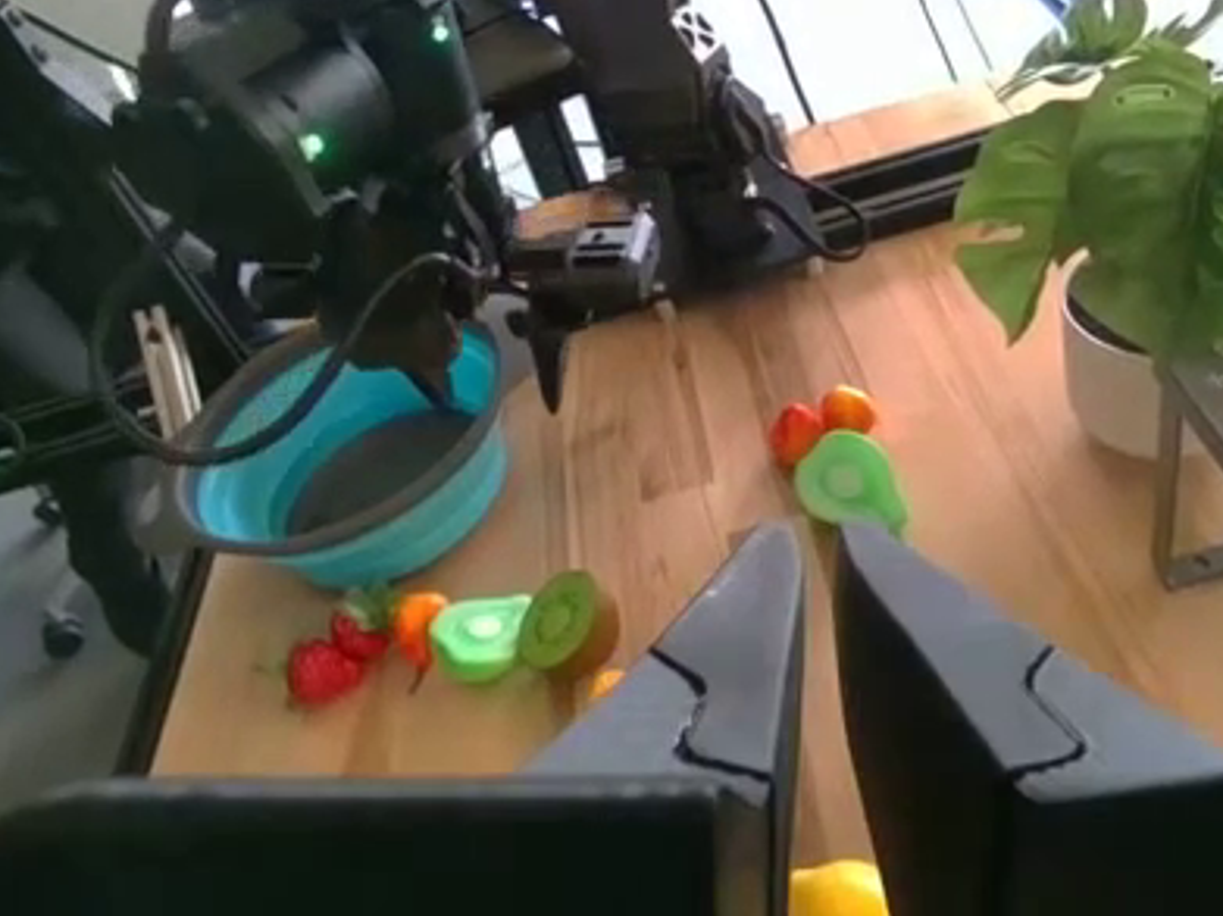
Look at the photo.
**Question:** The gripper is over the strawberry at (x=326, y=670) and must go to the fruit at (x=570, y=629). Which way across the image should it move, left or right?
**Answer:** right

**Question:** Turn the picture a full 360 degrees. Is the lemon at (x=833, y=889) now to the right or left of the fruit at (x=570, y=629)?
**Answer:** right

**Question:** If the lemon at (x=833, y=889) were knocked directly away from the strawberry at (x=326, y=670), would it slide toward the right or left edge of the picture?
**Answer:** right

